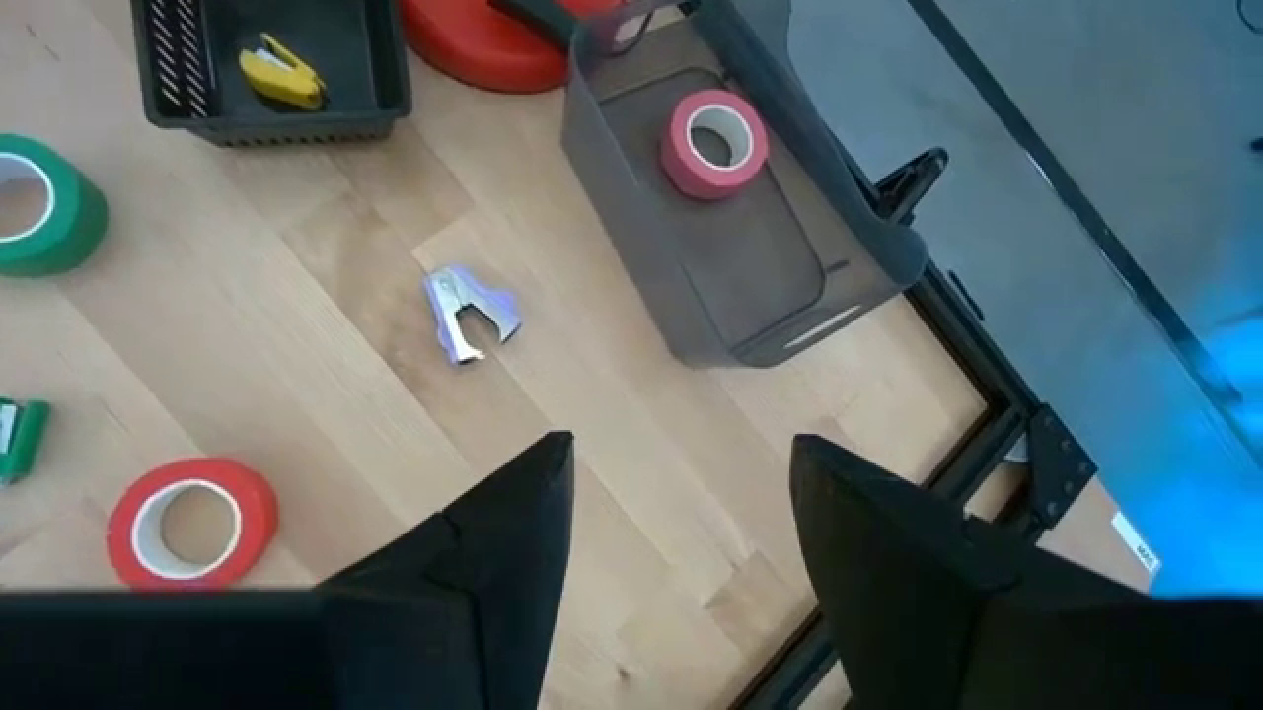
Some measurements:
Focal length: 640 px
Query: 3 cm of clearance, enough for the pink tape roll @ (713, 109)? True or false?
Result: false
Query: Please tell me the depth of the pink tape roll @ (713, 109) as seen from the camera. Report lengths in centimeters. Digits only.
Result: 39.1
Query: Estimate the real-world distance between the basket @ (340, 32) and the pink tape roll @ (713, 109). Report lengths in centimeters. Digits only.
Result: 22.0
